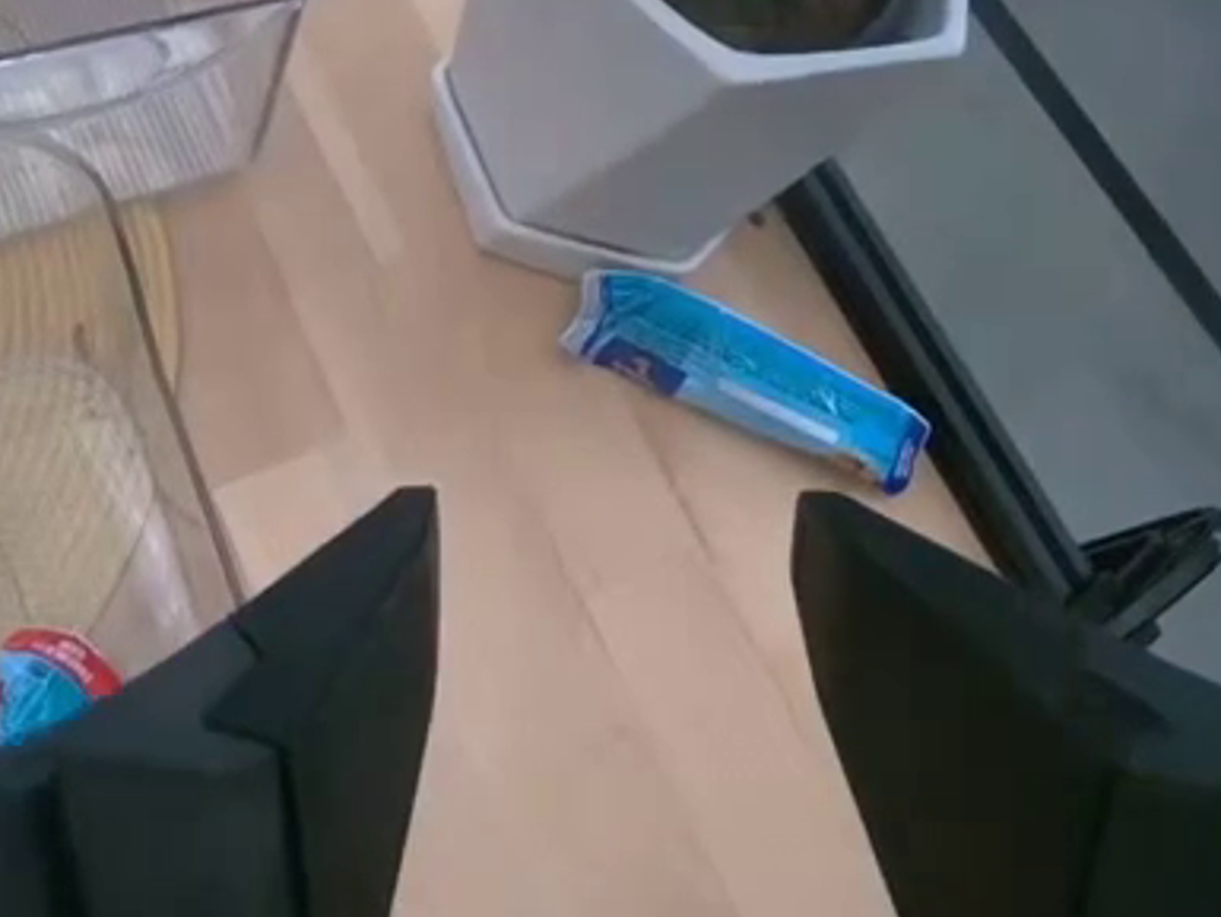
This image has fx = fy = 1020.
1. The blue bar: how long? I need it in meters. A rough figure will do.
0.13 meters
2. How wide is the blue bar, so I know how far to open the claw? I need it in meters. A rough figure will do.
0.04 meters
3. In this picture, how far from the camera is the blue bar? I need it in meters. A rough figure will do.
0.35 meters
